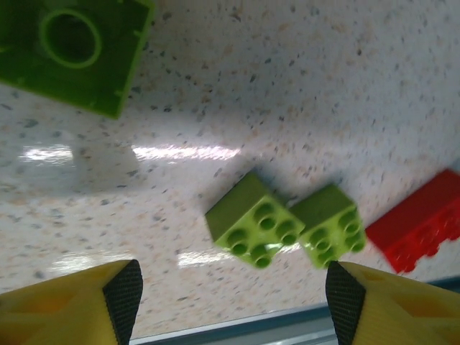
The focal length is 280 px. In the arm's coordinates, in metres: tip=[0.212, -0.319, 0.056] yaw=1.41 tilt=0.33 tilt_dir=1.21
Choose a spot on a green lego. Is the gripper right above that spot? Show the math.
Green lego: pixel (249, 224)
Spot straight below the gripper: (203, 200)
Offset right in the image ≈ 0.015 m
Offset up in the image ≈ -0.003 m
Image right, in the arm's axes = (cos(yaw), sin(yaw)) = (cos(1.41), sin(1.41)) = (0.160, 0.987)
Image up, in the arm's axes = (-sin(yaw), cos(yaw)) = (-0.987, 0.160)
Move = offset right × image right + offset up × image up = 0.015 × (0.160, 0.987) + (-0.003) × (-0.987, 0.160) = (0.005, 0.014) m
Target = tip + move = (0.212, -0.319) + (0.005, 0.014) = (0.217, -0.305) m
Length of the move = √(0.005² + 0.014²) = 0.015 m
Lined up (within 0.02 m)? 0.015 < 0.02, so yes
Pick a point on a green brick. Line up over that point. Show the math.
Green brick: pixel (333, 233)
Spot straight below the gripper: (203, 200)
Offset right in the image ≈ 0.059 m
Offset up in the image ≈ -0.019 m
Image right, in the arm's axes = (cos(yaw), sin(yaw)) = (cos(1.41), sin(1.41)) = (0.160, 0.987)
Image up, in the arm's axes = (-sin(yaw), cos(yaw)) = (-0.987, 0.160)
Move = offset right × image right + offset up × image up = 0.059 × (0.160, 0.987) + (-0.019) × (-0.987, 0.160) = (0.028, 0.055) m
Target = tip + move = (0.212, -0.319) + (0.028, 0.055) = (0.240, -0.264) m
Length of the move = √(0.028² + 0.055²) = 0.062 m
Lined up before moving (within 0.02 m)? 0.062 ≥ 0.02, so no
